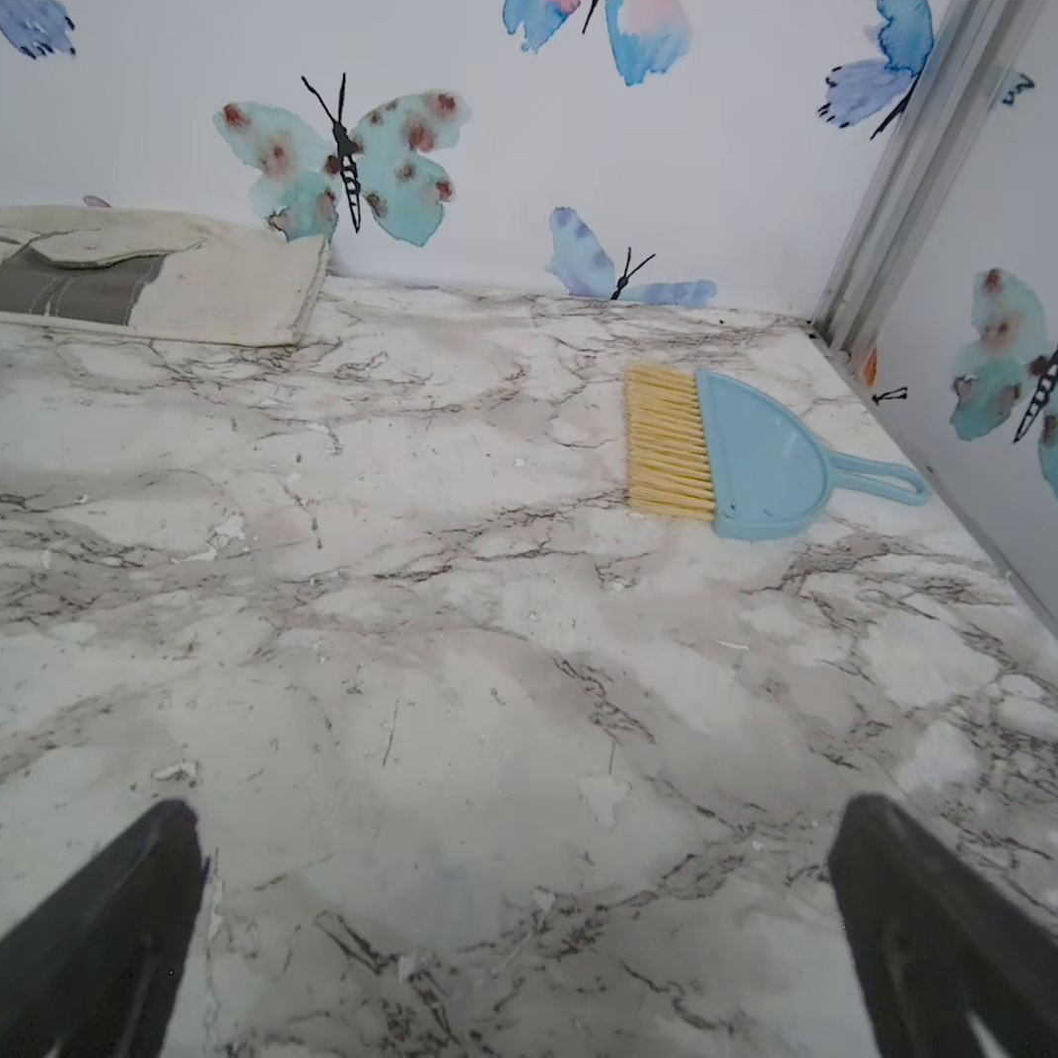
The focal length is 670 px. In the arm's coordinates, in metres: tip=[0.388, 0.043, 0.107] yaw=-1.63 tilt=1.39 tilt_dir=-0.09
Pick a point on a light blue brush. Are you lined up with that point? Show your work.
Light blue brush: pixel (759, 458)
Going straight down, the gripper lands: below the picture
Offset right in the picture ≈ 0.144 m
Offset up in the picture ≈ 0.231 m
Picture right, in the arm's axes = (cos(yaw), sin(yaw)) = (cos(-1.63), sin(-1.63)) = (-0.059, -0.998)
Picture up, in the arm's axes = (-sin(yaw), cos(yaw)) = (0.998, -0.059)
Move = offset right * picture right + offset up * picture up = 0.144 * (-0.059, -0.998) + 0.231 * (0.998, -0.059) = (0.222, -0.157) m
New position = tip + move = (0.388, 0.043) + (0.222, -0.157) = (0.610, -0.114) m
Distance to move = sqrt(0.222^2 + (-0.157)^2) = 0.272 m
Lined up (within 0.02 m)? 0.272 >= 0.02, so no
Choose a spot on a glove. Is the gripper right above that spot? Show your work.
Glove: pixel (85, 278)
Going straight down, the gripper lands: below the picture
Offset right in the picture ≈ -0.234 m
Offset up in the picture ≈ 0.318 m
Picture right, in the arm's axes = (cos(yaw), sin(yaw)) = (cos(-1.63), sin(-1.63)) = (-0.059, -0.998)
Picture up, in the arm's axes = (-sin(yaw), cos(yaw)) = (0.998, -0.059)
Move = offset right * picture right + offset up * picture up = -0.234 * (-0.059, -0.998) + 0.318 * (0.998, -0.059) = (0.331, 0.215) m
New position = tip + move = (0.388, 0.043) + (0.331, 0.215) = (0.719, 0.258) m
Distance to move = sqrt(0.331^2 + 0.215^2) = 0.395 m
Lined up (within 0.02 m)? 0.395 >= 0.02, so no
